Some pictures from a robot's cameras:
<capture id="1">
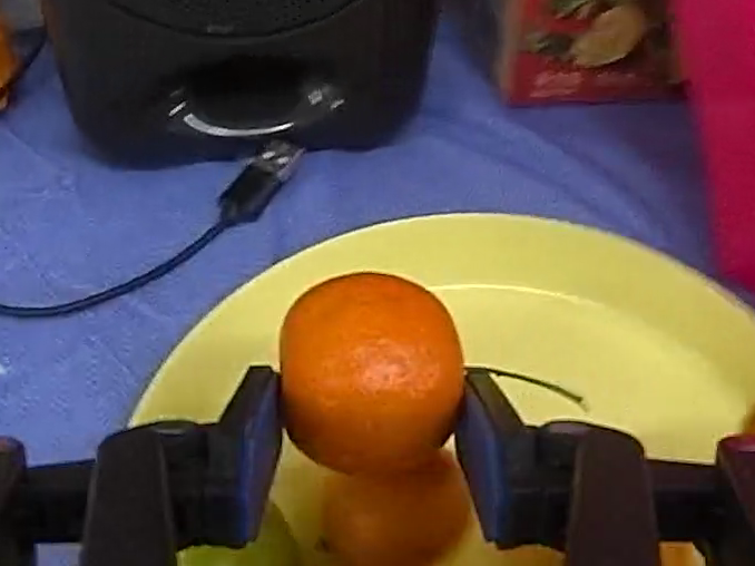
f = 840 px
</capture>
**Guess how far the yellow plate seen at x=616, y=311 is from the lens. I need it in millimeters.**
about 232 mm

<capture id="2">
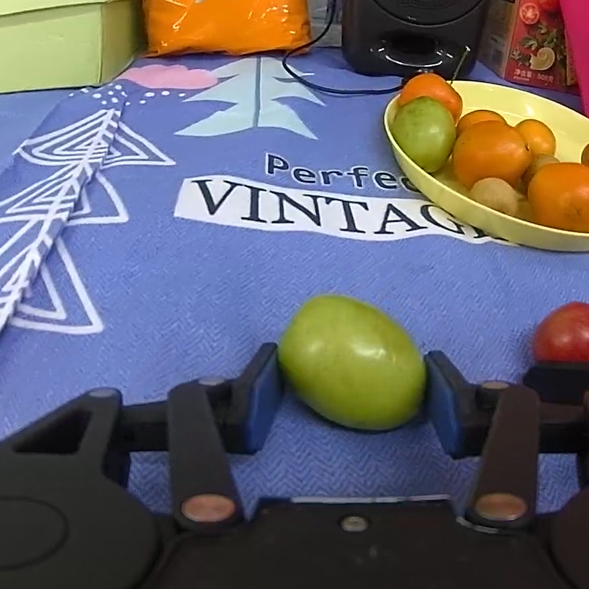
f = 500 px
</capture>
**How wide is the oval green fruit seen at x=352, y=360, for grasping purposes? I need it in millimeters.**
about 45 mm

